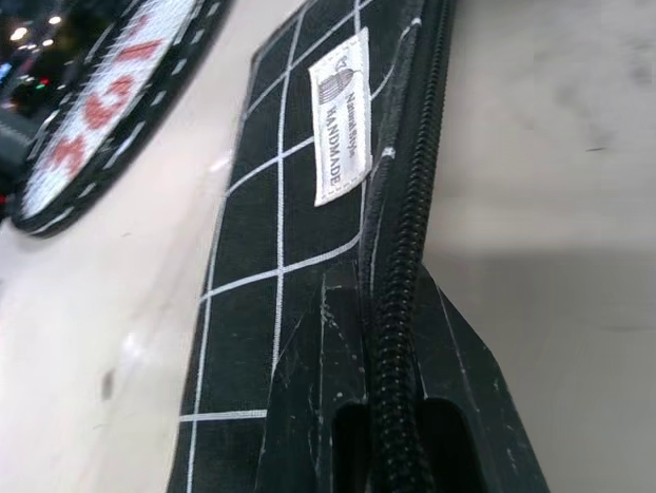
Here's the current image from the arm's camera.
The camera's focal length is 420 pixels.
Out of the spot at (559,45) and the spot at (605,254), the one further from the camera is the spot at (559,45).
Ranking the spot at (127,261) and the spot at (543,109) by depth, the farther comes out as the spot at (127,261).
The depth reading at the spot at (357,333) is 6.8 cm.
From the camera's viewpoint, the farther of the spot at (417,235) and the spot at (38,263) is the spot at (38,263).
